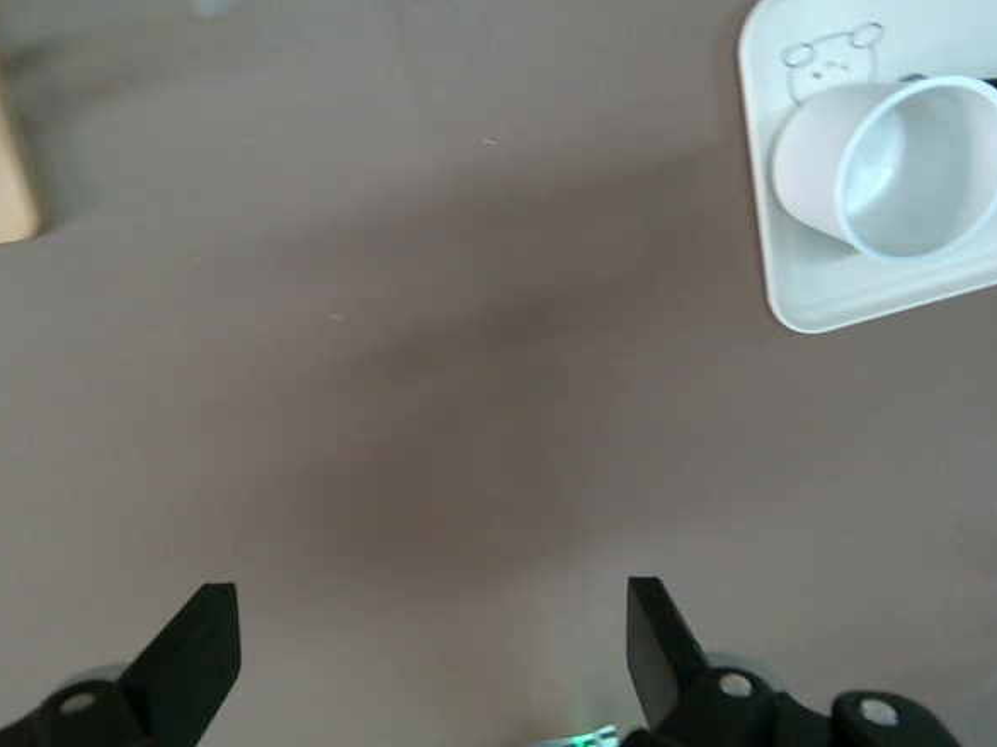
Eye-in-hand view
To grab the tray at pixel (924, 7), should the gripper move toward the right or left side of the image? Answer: right
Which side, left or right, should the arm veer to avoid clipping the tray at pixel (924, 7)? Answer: left
